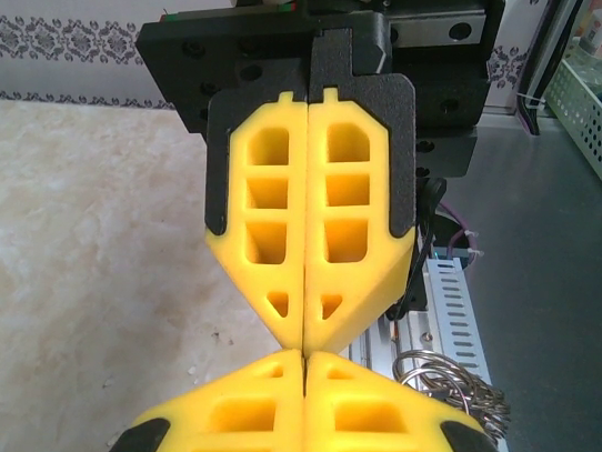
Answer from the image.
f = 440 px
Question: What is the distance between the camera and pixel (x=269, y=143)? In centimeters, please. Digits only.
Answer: 11.4

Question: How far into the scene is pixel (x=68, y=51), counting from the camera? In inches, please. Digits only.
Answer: 27.8

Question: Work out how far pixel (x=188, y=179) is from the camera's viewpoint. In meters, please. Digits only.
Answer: 0.581

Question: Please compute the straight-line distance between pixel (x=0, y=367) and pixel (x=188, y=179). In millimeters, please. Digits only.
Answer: 292

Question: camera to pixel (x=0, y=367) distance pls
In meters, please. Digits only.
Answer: 0.396

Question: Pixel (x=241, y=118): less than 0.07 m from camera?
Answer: No

